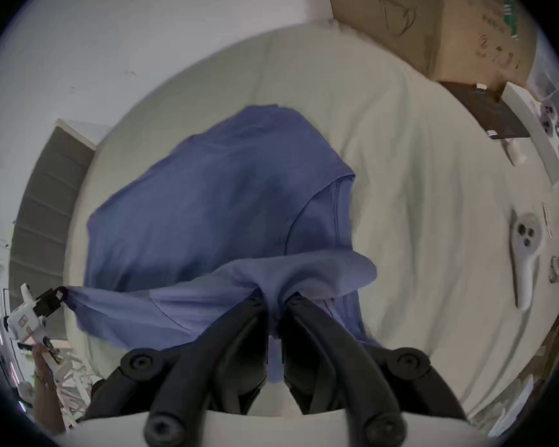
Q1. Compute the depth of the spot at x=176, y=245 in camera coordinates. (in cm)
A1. Maybe 24.9 centimeters.

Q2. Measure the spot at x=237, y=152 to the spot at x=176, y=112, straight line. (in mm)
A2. Somewhere around 305 millimeters.

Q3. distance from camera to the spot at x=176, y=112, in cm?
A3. Somewhere near 37.1 centimeters.

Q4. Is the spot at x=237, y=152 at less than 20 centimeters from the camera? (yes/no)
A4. No.

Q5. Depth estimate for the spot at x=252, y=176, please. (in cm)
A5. It's about 23.4 centimeters away.

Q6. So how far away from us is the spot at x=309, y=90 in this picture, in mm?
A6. The depth is 260 millimeters.

